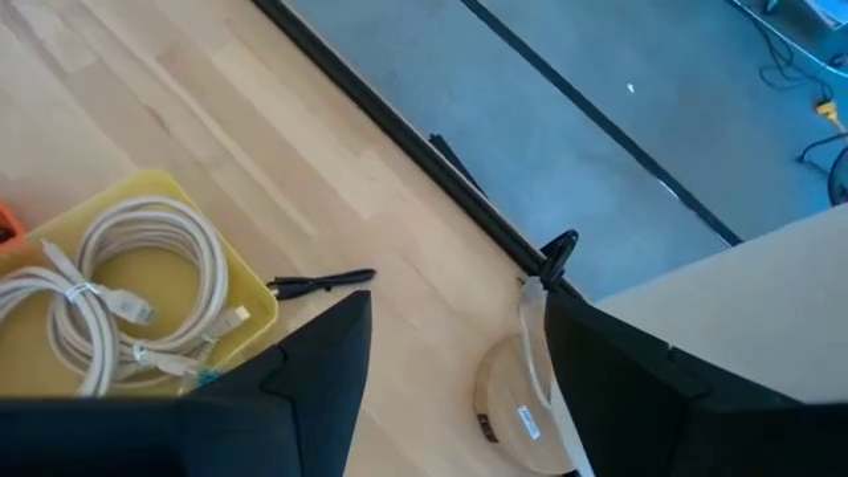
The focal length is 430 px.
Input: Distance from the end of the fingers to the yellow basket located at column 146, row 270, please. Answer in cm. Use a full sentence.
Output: Measured at the fingertips, my distance to the yellow basket located at column 146, row 270 is 41.6 cm.
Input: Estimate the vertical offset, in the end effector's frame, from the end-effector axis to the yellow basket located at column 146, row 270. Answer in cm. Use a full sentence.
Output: For the arm to point straight at the yellow basket located at column 146, row 270, its up/down shift in the gripper frame is 12.3 cm down.
